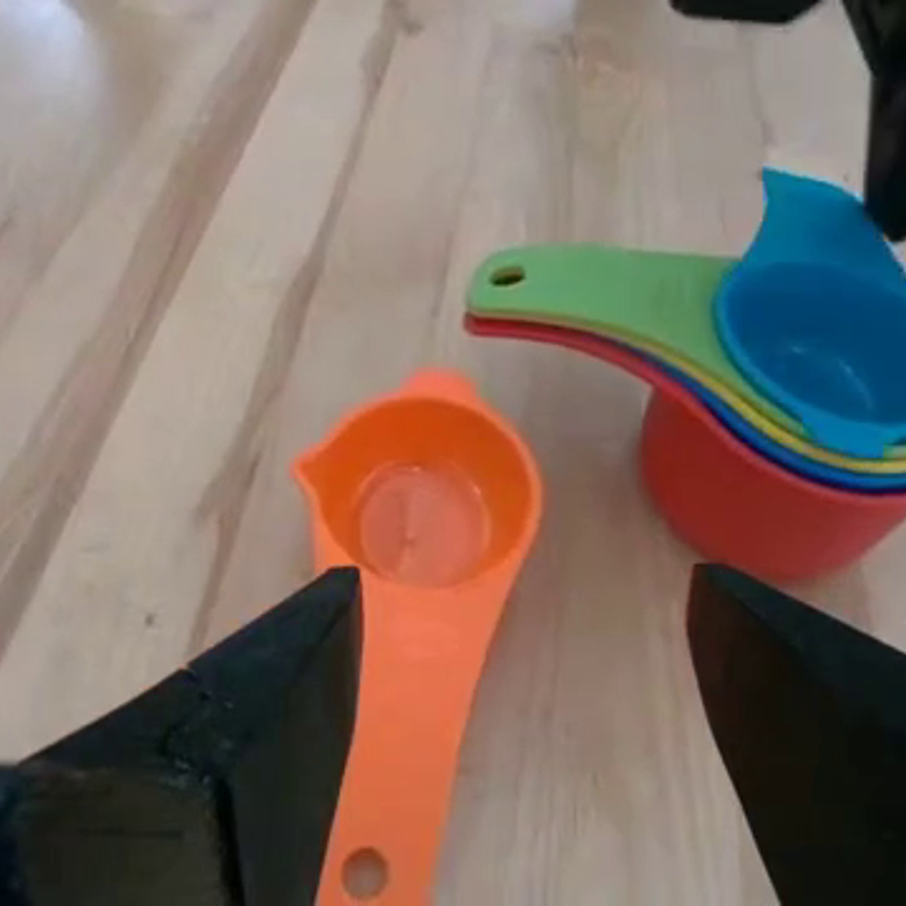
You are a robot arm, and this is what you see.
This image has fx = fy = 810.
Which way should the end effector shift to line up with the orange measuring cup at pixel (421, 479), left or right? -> left
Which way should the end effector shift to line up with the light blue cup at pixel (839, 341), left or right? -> right
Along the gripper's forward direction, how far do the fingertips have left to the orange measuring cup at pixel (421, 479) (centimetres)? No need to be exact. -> 12 centimetres
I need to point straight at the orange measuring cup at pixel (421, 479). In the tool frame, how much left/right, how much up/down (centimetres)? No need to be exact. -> left 2 centimetres, down 3 centimetres
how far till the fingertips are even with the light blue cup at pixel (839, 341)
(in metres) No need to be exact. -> 0.14 metres
